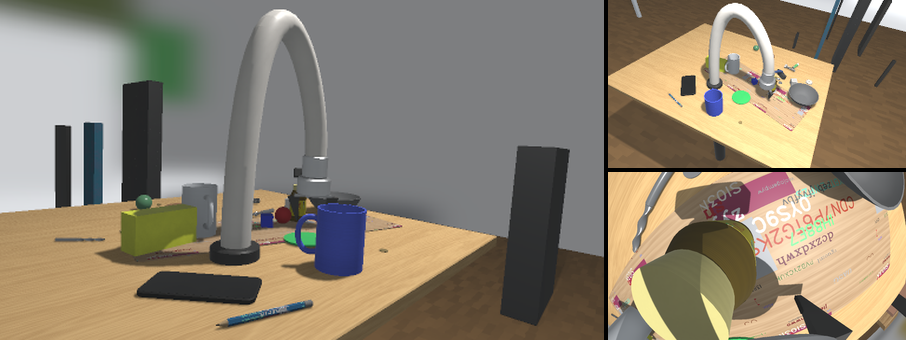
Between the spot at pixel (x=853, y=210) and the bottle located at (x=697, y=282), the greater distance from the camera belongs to the spot at pixel (x=853, y=210).
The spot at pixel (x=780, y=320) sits 145 mm from the camera.
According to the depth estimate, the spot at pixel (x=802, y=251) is 118 mm from the camera.
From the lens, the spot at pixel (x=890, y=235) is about 115 mm away.
